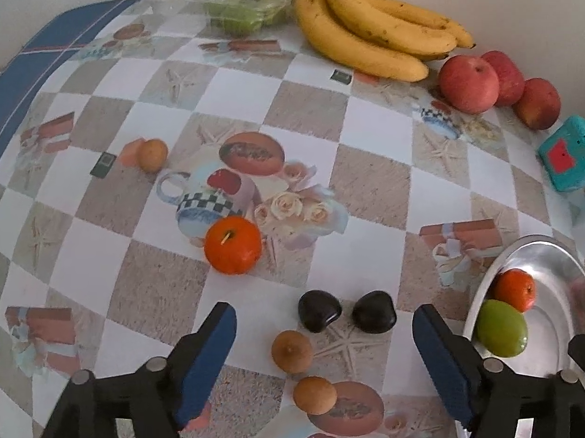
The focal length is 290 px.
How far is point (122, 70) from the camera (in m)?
0.226
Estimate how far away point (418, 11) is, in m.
0.256
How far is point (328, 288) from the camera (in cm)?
19.5
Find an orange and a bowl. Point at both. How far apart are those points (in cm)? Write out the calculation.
Orange: at (233, 244), depth ≈ 16.5 cm
Bowl: at (546, 254), depth ≈ 21.8 cm
Gap in the image plane ≈ 27.3 cm
Depth gap = 21.8 - 16.5 = 5.3 cm
Straight-line distance = sqrt(gap in the image plane^2 + depth gap^2) = sqrt(27.3^2 + 5.3^2) = 27.8 cm
